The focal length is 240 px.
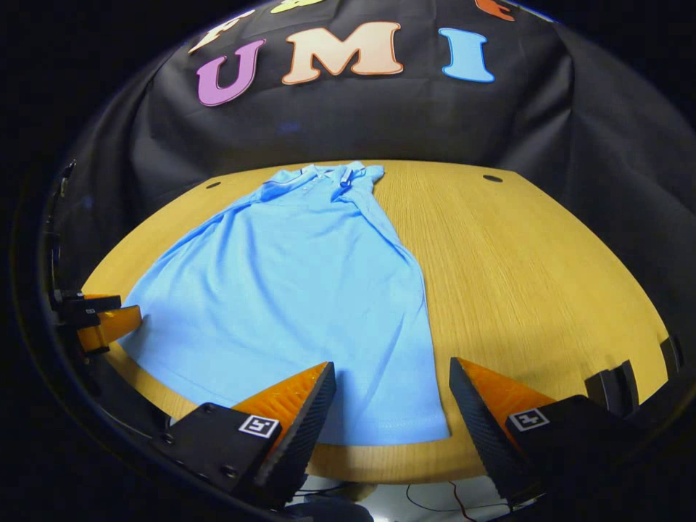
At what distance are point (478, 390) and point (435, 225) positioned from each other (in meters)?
0.27

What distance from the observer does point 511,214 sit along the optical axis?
0.33 m

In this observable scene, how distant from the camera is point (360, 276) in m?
0.25

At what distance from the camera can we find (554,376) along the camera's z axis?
0.11m

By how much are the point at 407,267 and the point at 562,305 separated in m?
0.19

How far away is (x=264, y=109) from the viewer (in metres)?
0.55

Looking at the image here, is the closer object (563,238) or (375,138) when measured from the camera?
(563,238)

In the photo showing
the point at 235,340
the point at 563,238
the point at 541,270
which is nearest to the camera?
the point at 235,340

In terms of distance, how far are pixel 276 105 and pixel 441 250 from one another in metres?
0.71

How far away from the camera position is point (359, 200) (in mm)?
369

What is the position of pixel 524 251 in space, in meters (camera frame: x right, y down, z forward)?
(0.237, -0.017, 0.247)

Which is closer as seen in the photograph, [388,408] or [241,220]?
[388,408]

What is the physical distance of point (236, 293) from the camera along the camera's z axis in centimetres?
24.0

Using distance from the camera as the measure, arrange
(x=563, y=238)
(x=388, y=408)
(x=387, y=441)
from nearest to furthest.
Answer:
(x=387, y=441) → (x=388, y=408) → (x=563, y=238)

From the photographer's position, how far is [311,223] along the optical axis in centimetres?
34.3

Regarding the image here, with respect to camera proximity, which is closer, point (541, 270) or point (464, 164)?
point (541, 270)

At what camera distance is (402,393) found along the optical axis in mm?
139

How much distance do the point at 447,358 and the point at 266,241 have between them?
0.28 m

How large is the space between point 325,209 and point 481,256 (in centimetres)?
25.2

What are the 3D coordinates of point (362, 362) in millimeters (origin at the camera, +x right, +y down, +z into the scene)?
(9, 90, 166)

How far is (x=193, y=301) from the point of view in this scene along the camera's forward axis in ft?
0.76

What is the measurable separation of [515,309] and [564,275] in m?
0.12

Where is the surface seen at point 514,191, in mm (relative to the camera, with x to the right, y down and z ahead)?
(386, -195, 424)
